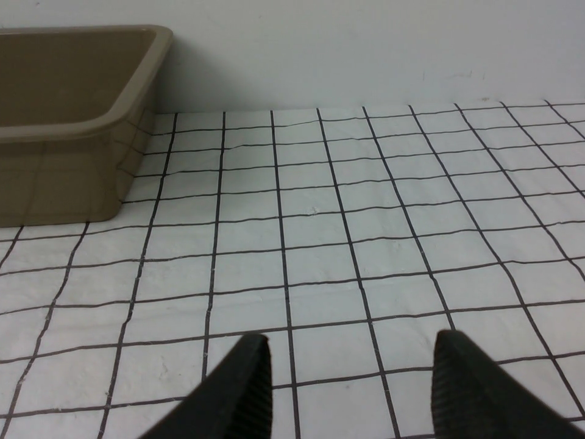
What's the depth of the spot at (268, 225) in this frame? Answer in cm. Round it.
Approximately 41 cm.
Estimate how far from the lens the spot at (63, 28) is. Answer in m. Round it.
It's roughly 0.53 m from the lens.
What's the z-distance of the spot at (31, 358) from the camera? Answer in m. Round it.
It's 0.32 m away.
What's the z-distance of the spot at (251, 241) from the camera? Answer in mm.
It's roughly 397 mm from the lens.
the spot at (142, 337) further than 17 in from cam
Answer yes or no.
no
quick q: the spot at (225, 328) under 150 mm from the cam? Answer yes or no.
no
